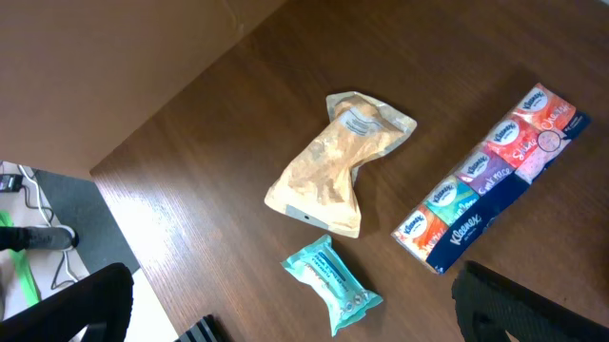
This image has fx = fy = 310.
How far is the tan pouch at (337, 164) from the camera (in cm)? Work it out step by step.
True span ≈ 21.5 cm
Opposite edges: (308, 222), (373, 98)
Apparent span = √((373 - 308)² + (222 - 98)²) = 140 px
Distance from the camera = focal length · true span / apparent span = 310 · 21.5 / 140 = 47.6 cm
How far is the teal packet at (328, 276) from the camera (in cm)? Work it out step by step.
True span ≈ 11.5 cm
Opposite edges: (306, 246), (359, 319)
Apparent span = √((359 - 306)² + (319 - 246)²) = 90 px
Distance from the camera = focal length · true span / apparent span = 310 · 11.5 / 90 = 39.6 cm
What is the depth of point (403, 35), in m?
0.503
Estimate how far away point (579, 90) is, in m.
0.424
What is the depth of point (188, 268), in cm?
48.8
